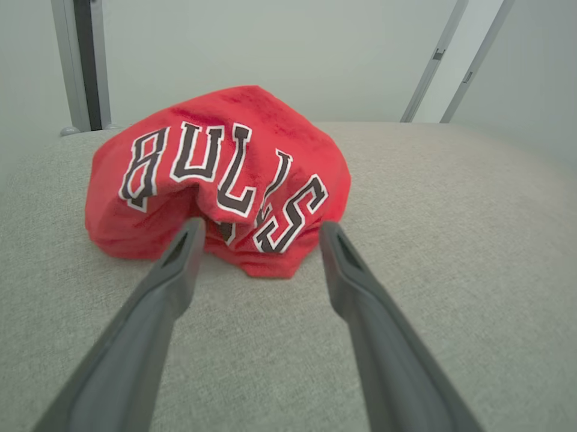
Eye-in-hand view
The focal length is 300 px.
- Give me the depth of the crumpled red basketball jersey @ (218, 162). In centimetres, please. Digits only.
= 16.7
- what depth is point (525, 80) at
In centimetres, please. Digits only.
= 78.0
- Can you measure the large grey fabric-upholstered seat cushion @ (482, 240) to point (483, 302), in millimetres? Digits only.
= 94
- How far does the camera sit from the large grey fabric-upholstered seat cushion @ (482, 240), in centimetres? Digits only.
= 31.2
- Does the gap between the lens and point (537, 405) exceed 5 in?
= Yes
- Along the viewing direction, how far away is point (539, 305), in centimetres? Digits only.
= 25.8
